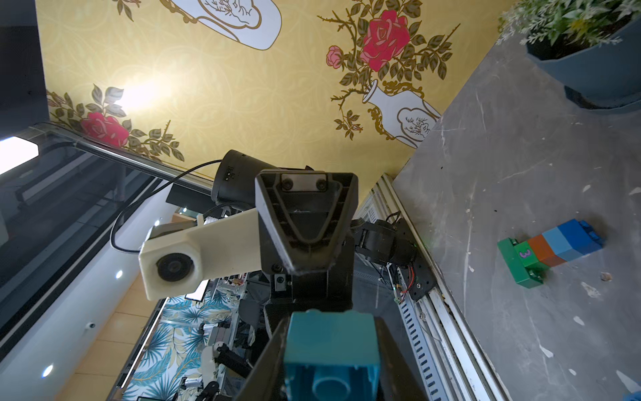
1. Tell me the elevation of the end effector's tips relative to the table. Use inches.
The drop is 14.3 in.
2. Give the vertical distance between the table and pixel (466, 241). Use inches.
Its height is 0.0 in.
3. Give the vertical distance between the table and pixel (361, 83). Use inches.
Its height is 8.5 in.
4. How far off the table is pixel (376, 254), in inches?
It's 4.6 in up.
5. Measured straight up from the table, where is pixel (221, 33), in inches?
It's 22.4 in up.
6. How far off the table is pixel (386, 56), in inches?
Its height is 7.7 in.
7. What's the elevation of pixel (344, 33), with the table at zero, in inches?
Its height is 12.4 in.
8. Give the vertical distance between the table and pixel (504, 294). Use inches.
It's 0.0 in up.
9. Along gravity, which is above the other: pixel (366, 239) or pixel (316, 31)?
Pixel (316, 31) is higher.
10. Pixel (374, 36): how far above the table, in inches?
Its height is 9.8 in.
